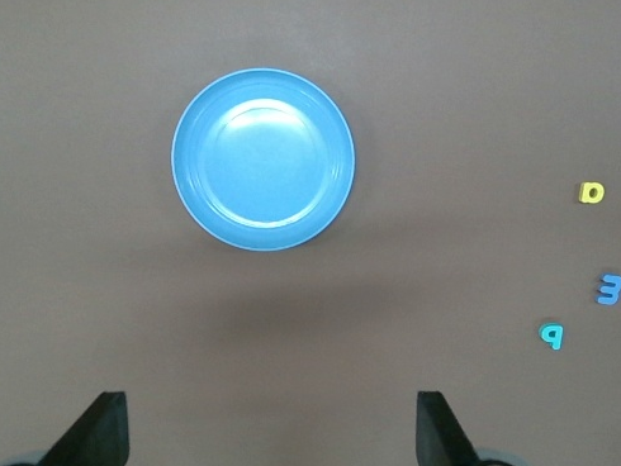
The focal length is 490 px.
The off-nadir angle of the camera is 12°.
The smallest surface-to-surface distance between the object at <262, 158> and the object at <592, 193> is 10.5 inches.
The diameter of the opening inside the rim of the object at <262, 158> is 7.3 inches.
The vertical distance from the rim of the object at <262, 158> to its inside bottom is 0.6 inches.
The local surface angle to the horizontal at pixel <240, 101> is 7°.
